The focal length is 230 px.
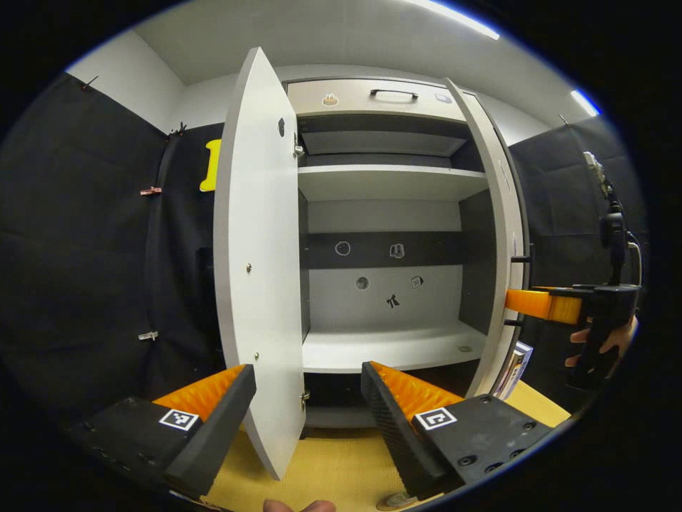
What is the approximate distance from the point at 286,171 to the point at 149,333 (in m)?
0.96

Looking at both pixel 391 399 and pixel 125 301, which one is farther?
pixel 125 301

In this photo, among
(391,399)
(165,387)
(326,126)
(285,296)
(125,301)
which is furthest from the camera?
(165,387)

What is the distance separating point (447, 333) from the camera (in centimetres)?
57.0

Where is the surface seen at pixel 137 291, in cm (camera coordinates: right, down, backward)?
(-81.6, 16.7, -63.7)

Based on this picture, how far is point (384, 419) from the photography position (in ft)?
0.27

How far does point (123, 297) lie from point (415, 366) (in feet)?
3.29

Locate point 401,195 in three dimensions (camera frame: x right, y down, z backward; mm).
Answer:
(180, -199, -630)

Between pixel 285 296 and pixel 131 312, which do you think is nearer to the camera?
pixel 285 296

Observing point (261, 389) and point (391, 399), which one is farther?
point (261, 389)

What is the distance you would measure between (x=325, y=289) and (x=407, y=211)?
1.222ft

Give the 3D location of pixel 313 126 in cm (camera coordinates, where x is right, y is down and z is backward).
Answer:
(-5.3, -35.4, -46.6)

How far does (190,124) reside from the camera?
3.012ft

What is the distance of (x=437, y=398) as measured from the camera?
0.09 metres

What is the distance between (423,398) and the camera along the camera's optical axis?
0.291 ft

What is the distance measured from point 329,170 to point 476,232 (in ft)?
1.51

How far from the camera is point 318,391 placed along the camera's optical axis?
55.9cm

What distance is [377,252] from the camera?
676 millimetres

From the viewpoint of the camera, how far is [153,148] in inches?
26.38

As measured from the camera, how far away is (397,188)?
1.843 feet

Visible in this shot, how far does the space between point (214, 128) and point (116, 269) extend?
2.885ft

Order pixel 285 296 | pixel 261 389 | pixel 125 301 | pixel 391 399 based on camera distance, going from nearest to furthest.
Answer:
pixel 391 399, pixel 261 389, pixel 285 296, pixel 125 301

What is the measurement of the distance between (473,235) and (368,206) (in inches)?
13.38
